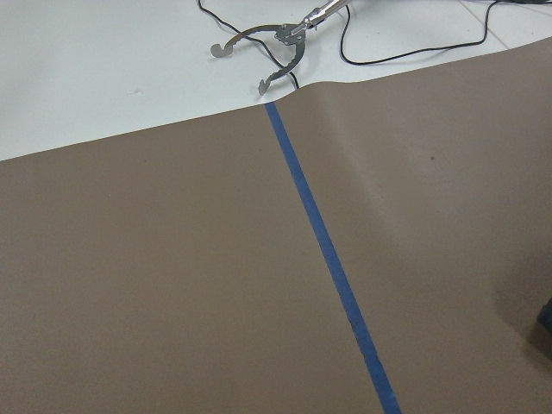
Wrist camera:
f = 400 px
How far back is the surface at (478, 79) relative to the surface at (322, 304), as seen by the camera, in centimetres? Format: JSON
Answer:
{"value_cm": 12.7}
I'm trying to figure out if the surface at (369, 336) or the surface at (297, 128) is closer to the camera. Which? Format: JSON
Answer:
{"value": "surface at (369, 336)"}
How far would I have to move to get from the surface at (369, 336) to the surface at (322, 304) in a straight line, in centimetres? Format: JSON
Answer:
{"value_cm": 3.9}
Out of the surface at (381, 385) and the surface at (195, 282), which one is the farther away? Format: JSON
Answer:
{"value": "surface at (195, 282)"}
Length of the straight line joining the surface at (453, 15) and the surface at (195, 282), in centimetres? Format: JSON
Answer:
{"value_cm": 63.0}
What distance is the surface at (453, 15) from the camera at, in centimetres? Format: JSON
Answer:
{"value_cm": 66.3}
What's the length of the vector from the surface at (297, 128) to the surface at (381, 385), in centimetres? Format: JSON
Answer:
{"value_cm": 23.5}
